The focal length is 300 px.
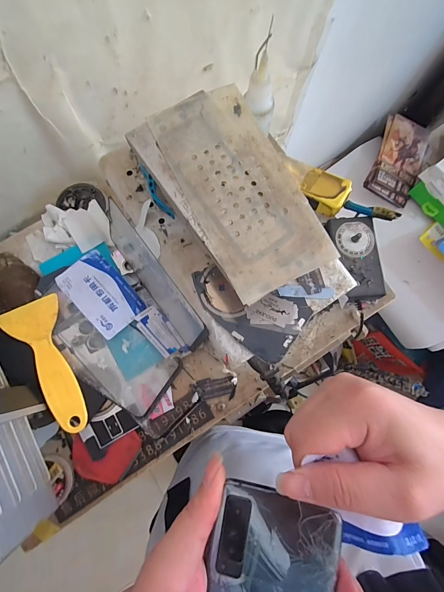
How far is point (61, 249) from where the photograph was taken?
34.7 centimetres

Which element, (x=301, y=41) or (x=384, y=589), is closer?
(x=384, y=589)

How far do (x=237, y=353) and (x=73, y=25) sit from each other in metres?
0.329

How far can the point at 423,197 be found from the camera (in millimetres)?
763

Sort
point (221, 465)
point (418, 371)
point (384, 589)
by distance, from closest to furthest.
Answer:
point (221, 465) → point (384, 589) → point (418, 371)

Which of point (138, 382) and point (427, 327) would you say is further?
point (427, 327)

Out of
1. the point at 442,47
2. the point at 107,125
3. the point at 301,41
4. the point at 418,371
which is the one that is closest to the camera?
the point at 107,125

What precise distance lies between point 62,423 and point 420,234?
879 millimetres

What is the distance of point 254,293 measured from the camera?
208 mm

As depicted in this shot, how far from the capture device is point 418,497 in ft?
0.483

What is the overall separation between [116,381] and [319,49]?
56.5cm

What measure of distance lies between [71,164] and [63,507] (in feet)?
1.288

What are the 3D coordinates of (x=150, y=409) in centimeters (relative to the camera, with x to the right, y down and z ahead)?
(-7.3, 11.6, 30.5)

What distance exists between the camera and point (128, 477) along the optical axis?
0.996 ft

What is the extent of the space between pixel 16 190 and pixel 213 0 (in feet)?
1.035

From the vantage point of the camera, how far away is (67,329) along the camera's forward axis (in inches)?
12.11

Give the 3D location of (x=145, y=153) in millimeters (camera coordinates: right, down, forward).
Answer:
(-59, -110, 230)

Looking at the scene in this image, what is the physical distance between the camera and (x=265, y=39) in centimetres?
39.6

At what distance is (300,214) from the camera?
0.220m

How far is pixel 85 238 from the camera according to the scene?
1.091 feet

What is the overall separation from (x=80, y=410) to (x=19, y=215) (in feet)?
0.950

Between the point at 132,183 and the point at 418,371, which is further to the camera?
the point at 418,371

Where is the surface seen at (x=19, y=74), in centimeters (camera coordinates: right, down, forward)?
(-18.9, -20.7, 27.8)
